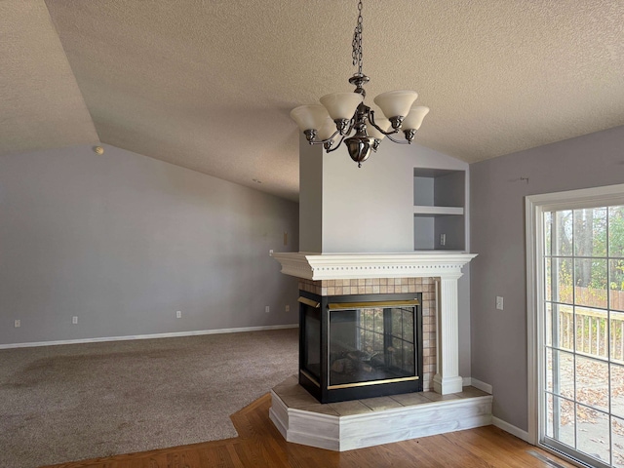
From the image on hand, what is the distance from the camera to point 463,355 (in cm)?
392

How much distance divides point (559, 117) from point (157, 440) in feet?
12.1

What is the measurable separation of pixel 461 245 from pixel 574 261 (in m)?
1.04

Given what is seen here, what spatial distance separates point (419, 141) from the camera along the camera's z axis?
12.3ft

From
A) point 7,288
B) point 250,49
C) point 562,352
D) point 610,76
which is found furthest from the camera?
point 7,288

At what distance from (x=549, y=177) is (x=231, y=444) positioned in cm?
311

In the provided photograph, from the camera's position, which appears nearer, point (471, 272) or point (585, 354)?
point (585, 354)

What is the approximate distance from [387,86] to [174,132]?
316cm

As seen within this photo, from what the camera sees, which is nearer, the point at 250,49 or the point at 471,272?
the point at 250,49

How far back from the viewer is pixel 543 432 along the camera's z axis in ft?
10.6

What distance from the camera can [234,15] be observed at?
7.55 ft

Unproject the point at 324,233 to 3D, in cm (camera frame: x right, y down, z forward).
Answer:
(10, 0, 352)

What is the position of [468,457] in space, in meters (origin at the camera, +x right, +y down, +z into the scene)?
(1.12, 1.59, 3.05)

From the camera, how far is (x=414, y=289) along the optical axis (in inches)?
148

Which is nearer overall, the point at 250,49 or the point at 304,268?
the point at 250,49

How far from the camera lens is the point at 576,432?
119 inches

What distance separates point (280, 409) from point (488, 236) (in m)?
2.31

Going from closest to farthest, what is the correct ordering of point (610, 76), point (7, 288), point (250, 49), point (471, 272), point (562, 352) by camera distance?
point (610, 76) → point (250, 49) → point (562, 352) → point (471, 272) → point (7, 288)

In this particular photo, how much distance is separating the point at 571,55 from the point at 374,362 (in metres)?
2.60

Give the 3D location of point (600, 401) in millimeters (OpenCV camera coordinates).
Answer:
(1921, 1115, 2854)

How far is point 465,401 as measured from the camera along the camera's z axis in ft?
11.6

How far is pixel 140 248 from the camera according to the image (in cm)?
694

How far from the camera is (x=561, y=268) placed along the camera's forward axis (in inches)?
124
